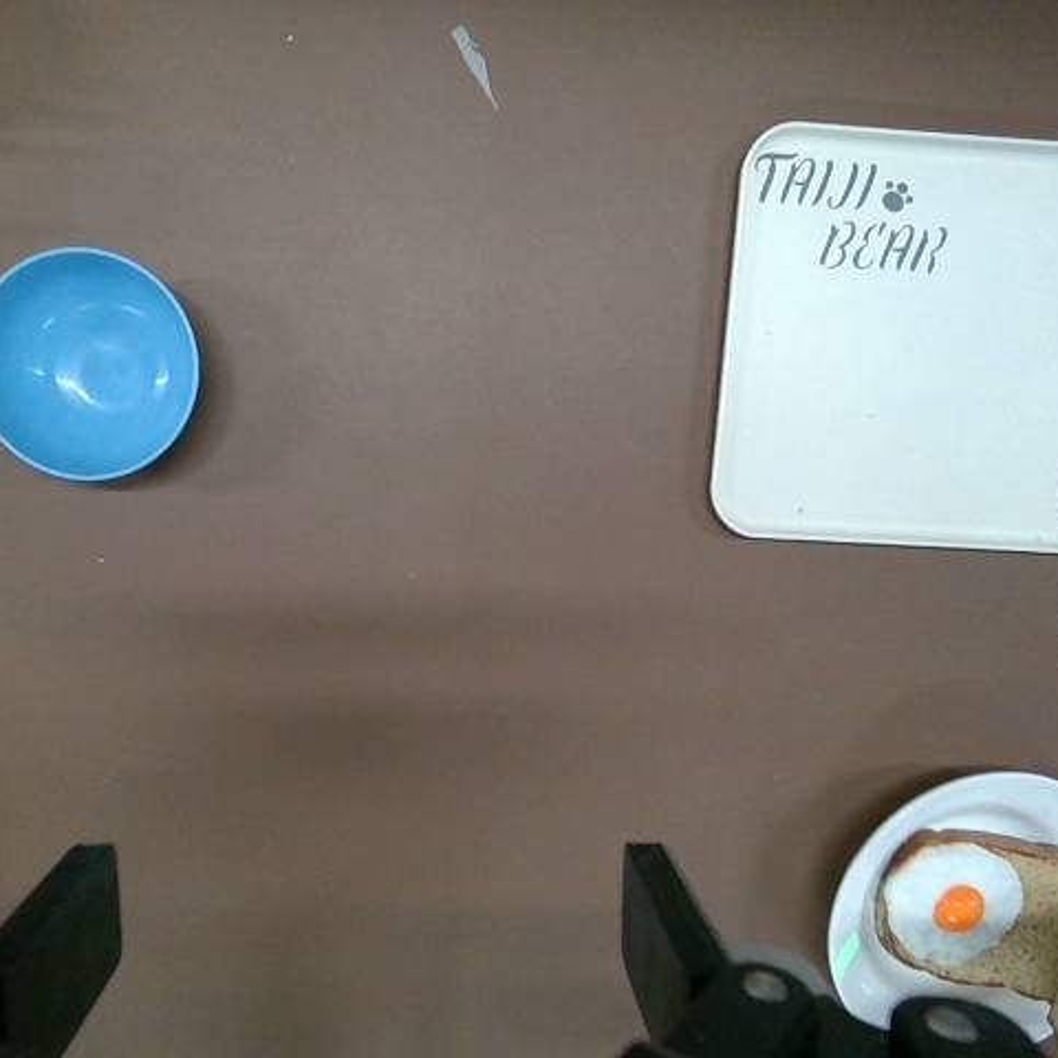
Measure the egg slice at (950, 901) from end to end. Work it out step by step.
Physical size ≈ 8.9 cm
Edges: (905, 947), (997, 855)
Size in the image = √((997 − 905)² + (947 − 855)²) = 130 px
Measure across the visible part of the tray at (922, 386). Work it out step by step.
Physical size ≈ 26.6 cm
Edges: (917, 545), (938, 136)
Size in the image = √((938 − 917)² + (545 − 136)²) = 410 px
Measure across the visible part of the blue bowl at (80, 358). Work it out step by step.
Physical size ≈ 13.6 cm
Edges: (83, 247), (83, 479)
Size in the image = 479 − 247 = 232 px
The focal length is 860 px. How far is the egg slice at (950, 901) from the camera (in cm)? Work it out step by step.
Distance from the camera = focal length × physical size ÷ size in the image = 860 × 8.9 ÷ 130 = 58.9 cm
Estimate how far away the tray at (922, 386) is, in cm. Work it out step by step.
Distance from the camera = focal length × physical size ÷ size in the image = 860 × 26.6 ÷ 410 = 55.8 cm
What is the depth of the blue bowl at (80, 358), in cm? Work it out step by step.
Distance from the camera = focal length × physical size ÷ size in the image = 860 × 13.6 ÷ 232 = 50.4 cm
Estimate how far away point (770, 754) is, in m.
0.59
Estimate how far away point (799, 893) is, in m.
0.61
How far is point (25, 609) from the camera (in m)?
0.56
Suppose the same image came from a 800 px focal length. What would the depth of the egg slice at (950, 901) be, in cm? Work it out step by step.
Distance from the camera = focal length × physical size ÷ size in the image = 800 × 8.9 ÷ 130 = 54.8 cm
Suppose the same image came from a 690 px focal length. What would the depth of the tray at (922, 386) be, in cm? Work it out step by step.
Distance from the camera = focal length × physical size ÷ size in the image = 690 × 26.6 ÷ 410 = 44.8 cm
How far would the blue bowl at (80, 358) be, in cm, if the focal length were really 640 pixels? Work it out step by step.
Distance from the camera = focal length × physical size ÷ size in the image = 640 × 13.6 ÷ 232 = 37.5 cm
